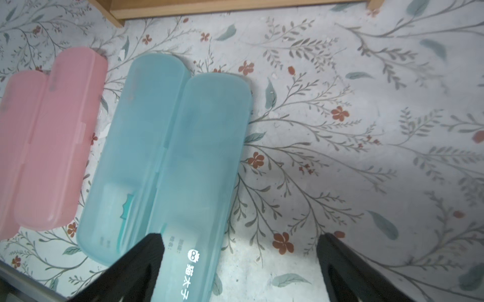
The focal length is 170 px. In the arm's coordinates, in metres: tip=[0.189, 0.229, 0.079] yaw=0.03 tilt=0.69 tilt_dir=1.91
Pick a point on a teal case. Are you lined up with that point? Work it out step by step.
Teal case: at (163, 181)
Spot straight below the gripper: (258, 219)
Error right in the picture ≈ -0.094 m
Error up in the picture ≈ 0.033 m
Picture right, in the arm's axes = (cos(yaw), sin(yaw)) = (cos(0.03), sin(0.03)) = (1.000, 0.030)
Picture up, in the arm's axes = (-sin(yaw), cos(yaw)) = (-0.030, 1.000)
Move = error right · picture right + error up · picture up = -0.094 · (1.000, 0.030) + 0.033 · (-0.030, 1.000) = (-0.095, 0.030) m
Target = tip + move = (0.189, 0.229) + (-0.095, 0.030) = (0.094, 0.259) m
Distance to move = √((-0.095)² + 0.030²) = 0.100 m
Lined up (within 0.02 m)? 0.100 ≥ 0.02, so no
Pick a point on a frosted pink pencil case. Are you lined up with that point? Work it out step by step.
Frosted pink pencil case: at (44, 160)
Spot straight below the gripper: (258, 219)
Error right in the picture ≈ -0.265 m
Error up in the picture ≈ 0.056 m
Picture right, in the arm's axes = (cos(yaw), sin(yaw)) = (cos(0.03), sin(0.03)) = (1.000, 0.030)
Picture up, in the arm's axes = (-sin(yaw), cos(yaw)) = (-0.030, 1.000)
Move = error right · picture right + error up · picture up = -0.265 · (1.000, 0.030) + 0.056 · (-0.030, 1.000) = (-0.267, 0.048) m
Target = tip + move = (0.189, 0.229) + (-0.267, 0.048) = (-0.078, 0.277) m
Distance to move = √((-0.267)² + 0.048²) = 0.271 m
Lined up (within 0.02 m)? 0.271 ≥ 0.02, so no
